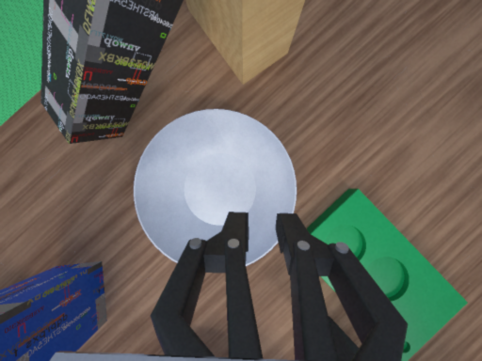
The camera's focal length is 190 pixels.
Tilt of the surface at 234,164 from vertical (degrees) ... 90
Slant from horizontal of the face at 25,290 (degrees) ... 90
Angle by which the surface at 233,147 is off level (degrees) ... 44
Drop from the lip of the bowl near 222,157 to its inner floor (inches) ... 1.4
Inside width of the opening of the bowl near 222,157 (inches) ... 5.4
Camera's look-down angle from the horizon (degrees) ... 88
